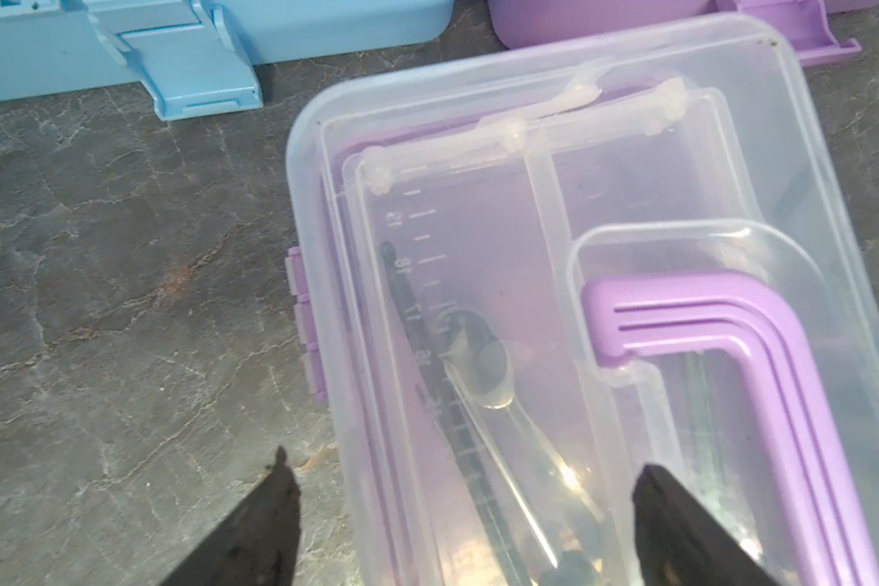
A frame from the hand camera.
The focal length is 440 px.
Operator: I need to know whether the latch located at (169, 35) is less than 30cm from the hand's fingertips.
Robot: Yes.
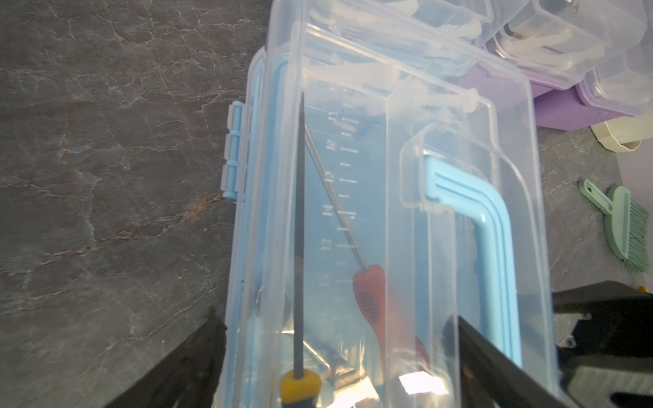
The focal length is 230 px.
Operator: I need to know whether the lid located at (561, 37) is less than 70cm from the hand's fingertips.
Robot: Yes.
